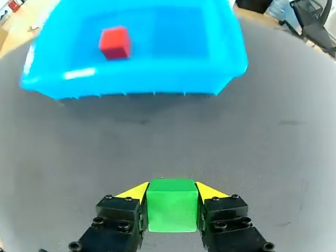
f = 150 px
[request] Depth to the surface at column 182, row 100, please. I need it in centimetres.
[reply] 17.1
[request] Give the depth of the green cube at column 171, row 205 relative to the camera. I need it in centimetres.
[reply] 9.0
[request] What distance is there between the blue plastic box at column 137, row 36 and the red cube at column 114, row 42? I need it in centimetres.
[reply] 4.7
[request] Under 7.7 cm from the camera, the blue plastic box at column 137, row 36? (Y/N)
[reply] N
[request] Depth-wise, which is further back, the surface at column 155, row 82 or the surface at column 295, row 133?
[reply] surface at column 295, row 133
